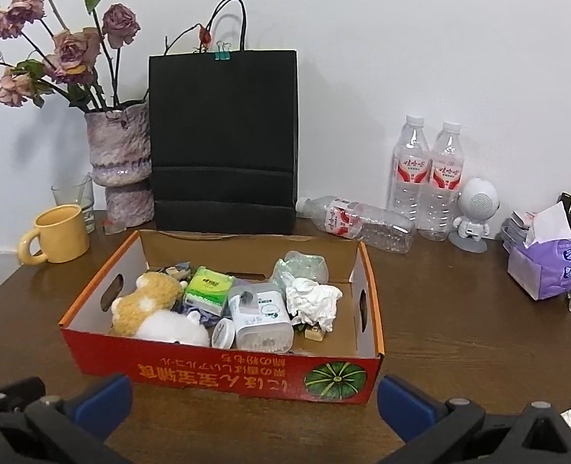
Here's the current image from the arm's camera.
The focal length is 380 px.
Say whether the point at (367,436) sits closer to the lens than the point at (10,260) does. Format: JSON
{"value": true}
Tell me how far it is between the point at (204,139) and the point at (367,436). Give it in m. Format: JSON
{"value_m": 0.512}
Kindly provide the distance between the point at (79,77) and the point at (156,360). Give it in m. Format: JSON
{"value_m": 0.467}
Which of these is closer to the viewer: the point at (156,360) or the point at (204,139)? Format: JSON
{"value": "point at (156,360)"}
